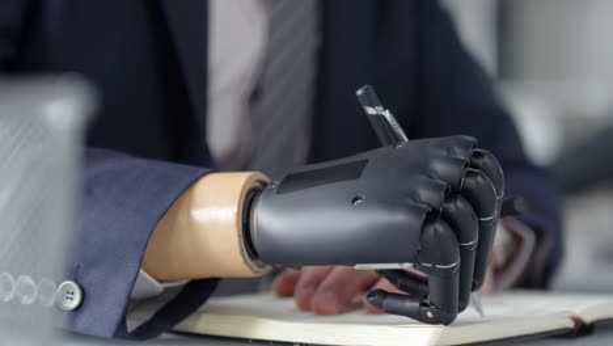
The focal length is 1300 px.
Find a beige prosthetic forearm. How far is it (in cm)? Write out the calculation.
Location: (204, 232)
Edges: (161, 281), (257, 172)
Apparent span = sqrt((257 - 161)**2 + (281 - 172)**2) = 145 px
True span ~ 7.6 cm
Depth = focal length * true span / apparent span = 1300 * 7.6 / 145 = 68.1 cm
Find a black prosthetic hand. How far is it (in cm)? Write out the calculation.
Location: (388, 222)
Edges: (246, 216), (495, 224)
Apparent span = sqrt((495 - 246)**2 + (224 - 216)**2) = 249 px
True span ~ 11.9 cm
Depth = focal length * true span / apparent span = 1300 * 11.9 / 249 = 62.1 cm
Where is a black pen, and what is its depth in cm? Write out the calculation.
Location: (392, 138)
Edges: (366, 85), (481, 316)
Apparent span = sqrt((481 - 366)**2 + (316 - 85)**2) = 258 px
True span ~ 13.0 cm
Depth = focal length * true span / apparent span = 1300 * 13.0 / 258 = 65.5 cm
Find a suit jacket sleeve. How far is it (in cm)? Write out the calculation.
Location: (125, 241)
Edges: (118, 336), (131, 157)
Apparent span = sqrt((131 - 118)**2 + (336 - 157)**2) = 179 px
True span ~ 9.3 cm
Depth = focal length * true span / apparent span = 1300 * 9.3 / 179 = 67.5 cm
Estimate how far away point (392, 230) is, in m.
0.60
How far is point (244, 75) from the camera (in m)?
0.97
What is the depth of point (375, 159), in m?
0.63
